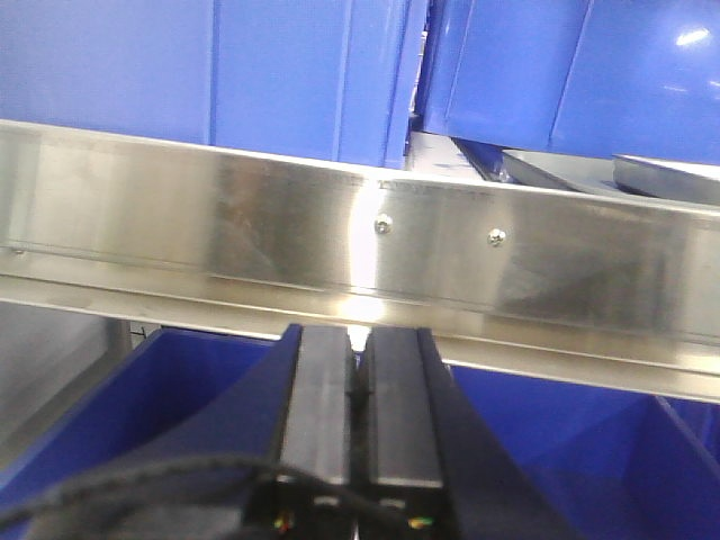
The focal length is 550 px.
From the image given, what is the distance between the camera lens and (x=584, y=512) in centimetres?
84.5

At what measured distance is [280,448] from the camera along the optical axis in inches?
3.06

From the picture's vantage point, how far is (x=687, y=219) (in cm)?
25.6

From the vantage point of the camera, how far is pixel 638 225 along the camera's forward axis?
0.866ft

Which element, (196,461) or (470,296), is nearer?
(196,461)

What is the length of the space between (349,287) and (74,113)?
173mm

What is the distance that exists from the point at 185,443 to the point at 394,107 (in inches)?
10.02

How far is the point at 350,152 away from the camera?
295mm

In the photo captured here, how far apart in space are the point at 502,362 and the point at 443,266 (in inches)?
2.29

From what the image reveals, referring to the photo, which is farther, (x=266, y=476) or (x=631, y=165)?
(x=631, y=165)

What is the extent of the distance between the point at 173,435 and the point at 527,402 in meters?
0.869

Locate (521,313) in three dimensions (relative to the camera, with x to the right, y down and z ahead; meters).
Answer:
(0.089, 0.034, 0.284)

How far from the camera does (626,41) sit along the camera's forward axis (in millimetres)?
493

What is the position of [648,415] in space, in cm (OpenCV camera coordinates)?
(45.9, 25.8, 85.2)

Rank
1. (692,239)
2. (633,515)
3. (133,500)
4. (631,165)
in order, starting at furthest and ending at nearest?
(633,515) > (631,165) > (692,239) > (133,500)

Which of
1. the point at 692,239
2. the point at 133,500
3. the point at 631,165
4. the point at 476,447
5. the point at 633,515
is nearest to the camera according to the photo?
the point at 133,500

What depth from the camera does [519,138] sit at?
0.524 metres

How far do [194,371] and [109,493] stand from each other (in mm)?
883

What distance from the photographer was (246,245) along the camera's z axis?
29.2 centimetres

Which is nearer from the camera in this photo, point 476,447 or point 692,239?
point 476,447

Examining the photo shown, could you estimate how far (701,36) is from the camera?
0.508 m

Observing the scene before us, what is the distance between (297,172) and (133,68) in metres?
0.103

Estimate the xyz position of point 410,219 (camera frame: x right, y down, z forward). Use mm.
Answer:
(32, -13, 283)
